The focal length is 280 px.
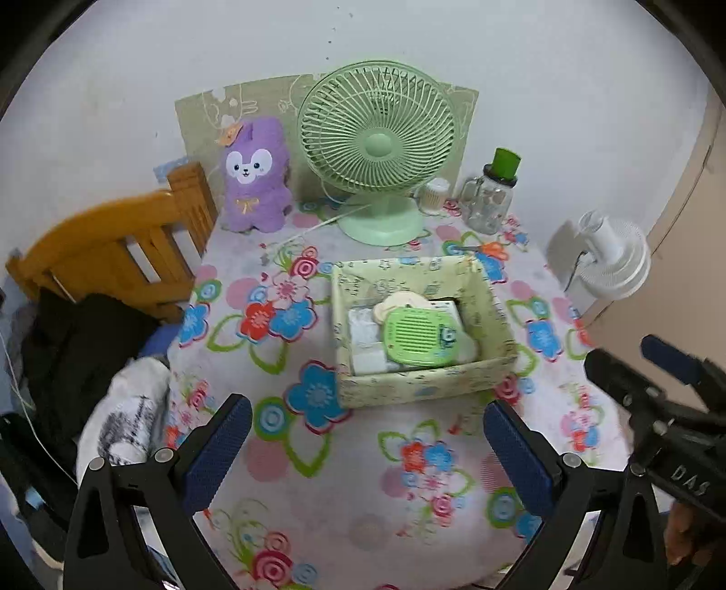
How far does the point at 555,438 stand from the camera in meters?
0.313

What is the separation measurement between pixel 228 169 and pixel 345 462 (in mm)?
518

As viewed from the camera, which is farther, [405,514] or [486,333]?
[486,333]

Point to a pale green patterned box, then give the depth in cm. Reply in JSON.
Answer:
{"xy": [421, 390], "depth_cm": 29.7}

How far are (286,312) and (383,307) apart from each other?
15.2cm

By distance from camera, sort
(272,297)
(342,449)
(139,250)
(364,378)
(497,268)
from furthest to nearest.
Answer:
(139,250), (497,268), (272,297), (342,449), (364,378)

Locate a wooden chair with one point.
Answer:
(118, 254)

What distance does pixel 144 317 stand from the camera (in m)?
0.696

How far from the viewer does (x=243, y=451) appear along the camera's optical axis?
0.963 feet

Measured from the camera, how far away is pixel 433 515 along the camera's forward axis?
10.32 inches

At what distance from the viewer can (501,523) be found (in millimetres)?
250

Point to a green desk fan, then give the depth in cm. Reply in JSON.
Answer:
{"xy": [379, 149], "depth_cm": 30.9}

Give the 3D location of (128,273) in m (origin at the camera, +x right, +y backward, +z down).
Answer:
(-0.700, -0.593, -0.128)

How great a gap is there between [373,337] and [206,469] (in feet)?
0.987

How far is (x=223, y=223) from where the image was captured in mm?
530

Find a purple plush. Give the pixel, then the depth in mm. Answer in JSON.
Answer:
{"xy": [256, 177], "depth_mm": 429}

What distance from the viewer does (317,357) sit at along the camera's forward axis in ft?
1.225

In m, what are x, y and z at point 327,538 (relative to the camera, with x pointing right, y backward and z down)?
(-0.043, -0.242, 0.254)

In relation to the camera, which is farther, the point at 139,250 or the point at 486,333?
the point at 139,250

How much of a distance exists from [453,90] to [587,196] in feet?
1.991

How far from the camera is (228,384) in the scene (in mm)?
341
